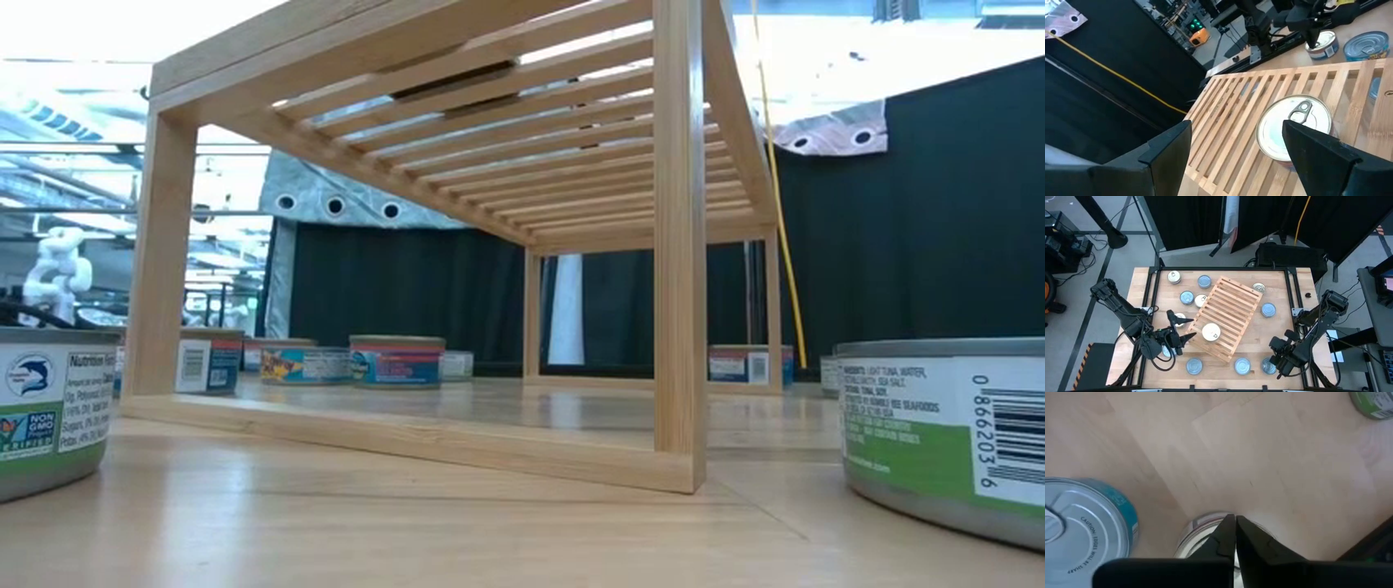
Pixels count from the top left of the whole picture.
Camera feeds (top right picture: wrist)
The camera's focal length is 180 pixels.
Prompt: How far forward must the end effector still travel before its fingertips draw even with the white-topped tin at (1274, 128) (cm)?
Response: 8.8 cm

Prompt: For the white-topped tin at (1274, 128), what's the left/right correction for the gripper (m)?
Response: 0.054 m to the right

